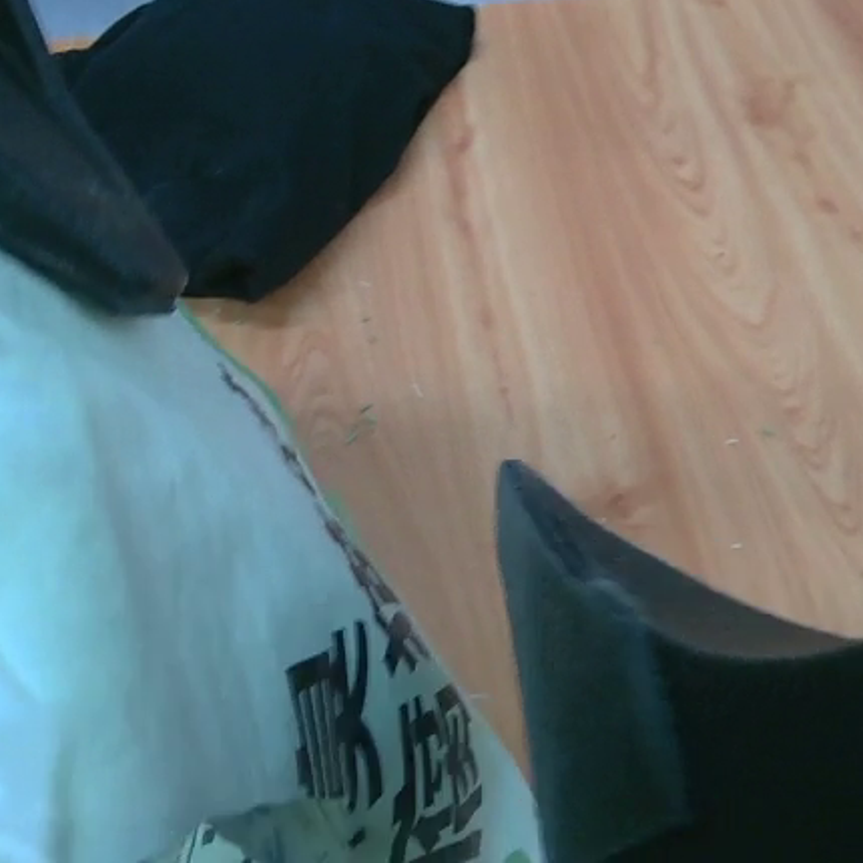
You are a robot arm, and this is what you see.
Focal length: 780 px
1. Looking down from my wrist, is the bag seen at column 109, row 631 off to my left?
Yes
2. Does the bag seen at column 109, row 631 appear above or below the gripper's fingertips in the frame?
Below
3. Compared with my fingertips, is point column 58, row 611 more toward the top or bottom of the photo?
Bottom
